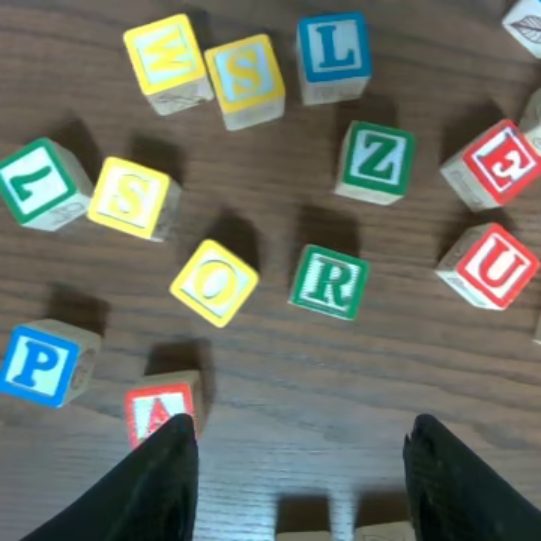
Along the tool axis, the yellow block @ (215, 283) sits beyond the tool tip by 4.8 in.
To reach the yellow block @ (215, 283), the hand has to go left.
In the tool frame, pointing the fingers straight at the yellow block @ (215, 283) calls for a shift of 1.4 in left and 1.1 in down.
